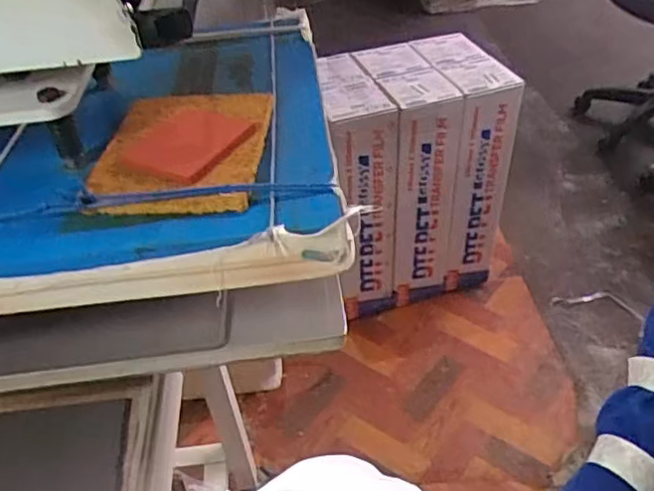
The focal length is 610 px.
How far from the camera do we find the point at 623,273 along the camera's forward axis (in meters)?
1.853

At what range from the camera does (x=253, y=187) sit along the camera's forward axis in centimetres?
48.5

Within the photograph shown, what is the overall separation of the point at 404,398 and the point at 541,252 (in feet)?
2.382

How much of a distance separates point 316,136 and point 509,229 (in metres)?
1.578

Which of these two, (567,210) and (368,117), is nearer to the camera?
(368,117)

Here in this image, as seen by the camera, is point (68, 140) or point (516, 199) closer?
point (68, 140)

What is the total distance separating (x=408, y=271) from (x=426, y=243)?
10.7 cm

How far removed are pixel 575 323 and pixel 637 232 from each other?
49.1 centimetres

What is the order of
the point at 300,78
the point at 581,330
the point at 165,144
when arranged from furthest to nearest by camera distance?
1. the point at 581,330
2. the point at 300,78
3. the point at 165,144

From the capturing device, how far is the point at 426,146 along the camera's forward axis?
4.790 ft

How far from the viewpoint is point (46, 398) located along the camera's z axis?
0.616 metres

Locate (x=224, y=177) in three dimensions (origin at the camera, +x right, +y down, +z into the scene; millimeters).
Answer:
(-84, -56, 500)

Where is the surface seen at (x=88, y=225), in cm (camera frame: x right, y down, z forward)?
(-18.5, -1.6, 47.6)

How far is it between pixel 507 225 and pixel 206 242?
1.719 m

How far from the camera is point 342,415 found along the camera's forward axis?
4.956ft

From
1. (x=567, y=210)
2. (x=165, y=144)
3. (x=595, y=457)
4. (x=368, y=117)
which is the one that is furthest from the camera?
(x=567, y=210)

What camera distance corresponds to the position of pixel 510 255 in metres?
1.945

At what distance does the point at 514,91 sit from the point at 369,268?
1.898 ft

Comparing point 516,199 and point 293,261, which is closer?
point 293,261

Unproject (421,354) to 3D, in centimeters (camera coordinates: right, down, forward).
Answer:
(26.1, 30.0, 168.6)

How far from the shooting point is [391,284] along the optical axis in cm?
173.3

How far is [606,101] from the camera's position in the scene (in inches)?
102.95

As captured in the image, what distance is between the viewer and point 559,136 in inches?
98.82
